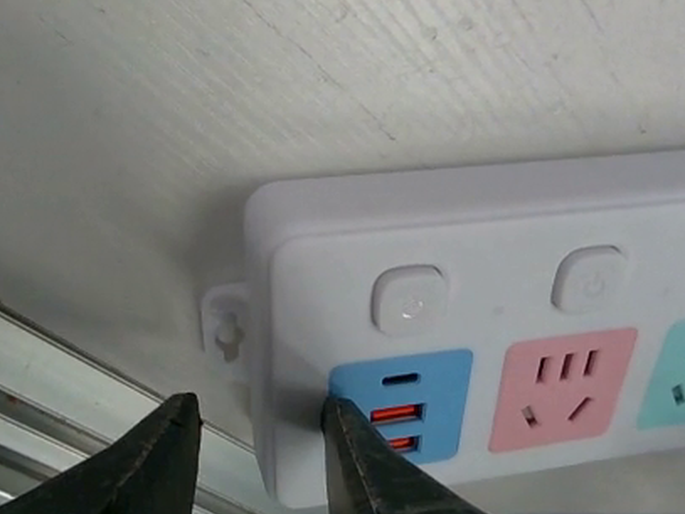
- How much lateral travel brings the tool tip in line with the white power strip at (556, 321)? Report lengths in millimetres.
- The left/right displacement of the white power strip at (556, 321) relative to the tool tip is 68 millimetres to the right.
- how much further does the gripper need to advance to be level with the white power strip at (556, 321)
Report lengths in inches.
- The forward offset of the white power strip at (556, 321) from the gripper's fingertips along the approach axis is 0.4 inches.
